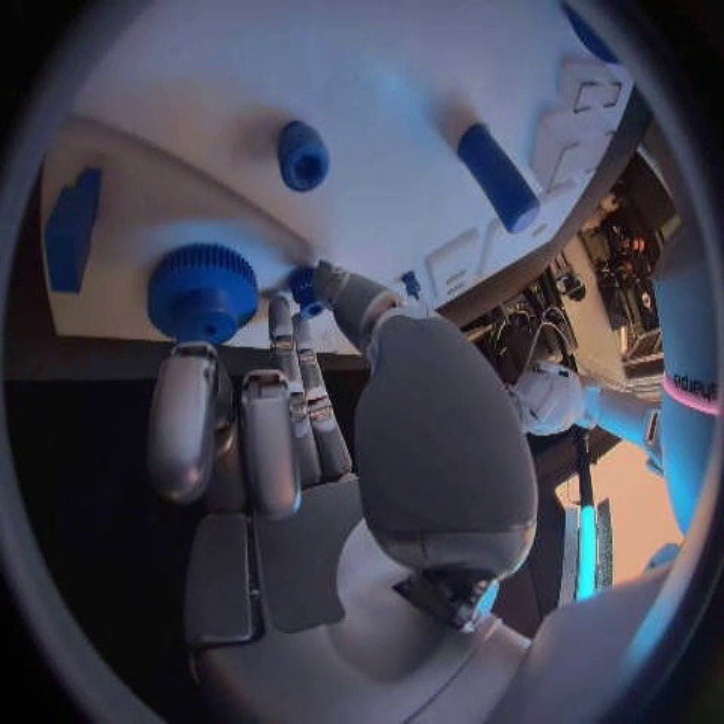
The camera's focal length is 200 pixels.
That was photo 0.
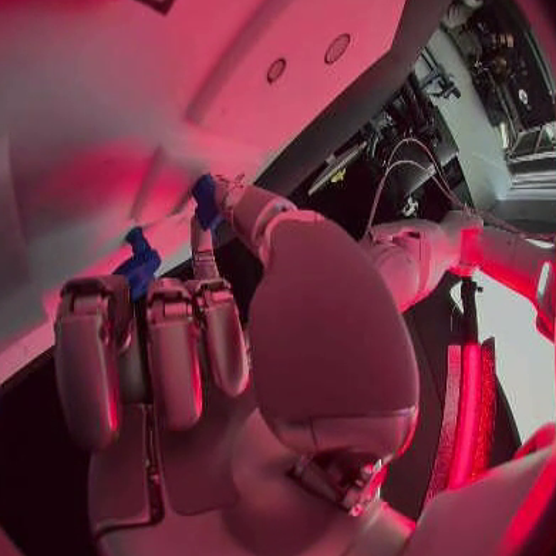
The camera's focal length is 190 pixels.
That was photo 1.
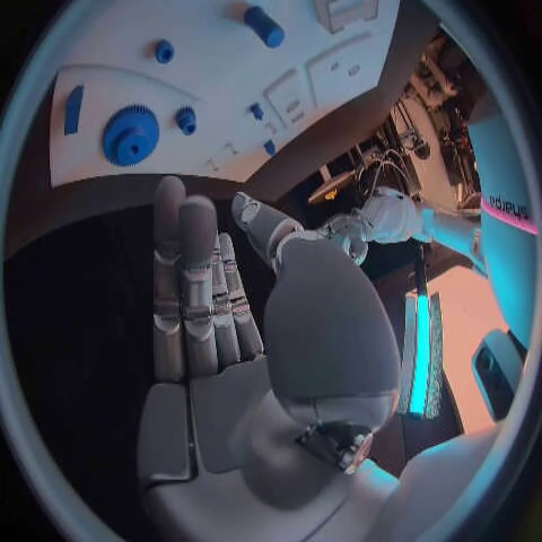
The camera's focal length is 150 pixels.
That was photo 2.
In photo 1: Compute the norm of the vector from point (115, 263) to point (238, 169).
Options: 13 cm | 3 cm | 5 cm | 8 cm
13 cm
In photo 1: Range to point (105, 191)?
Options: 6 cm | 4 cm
6 cm
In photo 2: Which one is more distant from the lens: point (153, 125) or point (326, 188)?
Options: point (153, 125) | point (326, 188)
point (326, 188)
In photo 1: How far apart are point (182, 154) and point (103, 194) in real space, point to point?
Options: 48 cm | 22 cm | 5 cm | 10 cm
5 cm
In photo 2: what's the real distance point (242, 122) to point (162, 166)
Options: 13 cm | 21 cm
13 cm
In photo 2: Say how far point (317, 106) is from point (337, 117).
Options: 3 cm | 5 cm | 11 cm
11 cm
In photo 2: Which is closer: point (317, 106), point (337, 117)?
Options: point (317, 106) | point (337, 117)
point (317, 106)
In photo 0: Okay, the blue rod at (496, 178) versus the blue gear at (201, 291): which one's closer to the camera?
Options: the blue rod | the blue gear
the blue rod
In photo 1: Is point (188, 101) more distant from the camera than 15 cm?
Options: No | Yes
No
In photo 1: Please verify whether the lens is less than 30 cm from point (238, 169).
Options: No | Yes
Yes
